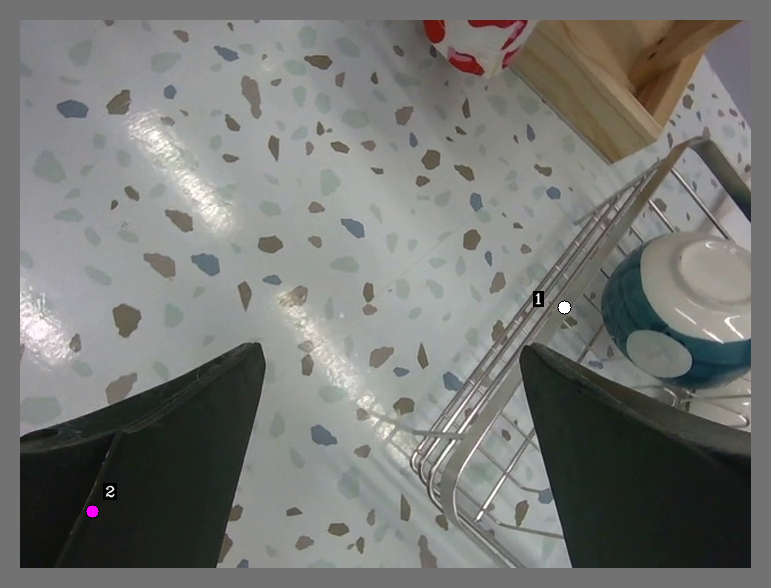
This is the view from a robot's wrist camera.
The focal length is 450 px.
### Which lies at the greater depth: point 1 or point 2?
Point 1

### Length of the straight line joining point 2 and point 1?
0.226m

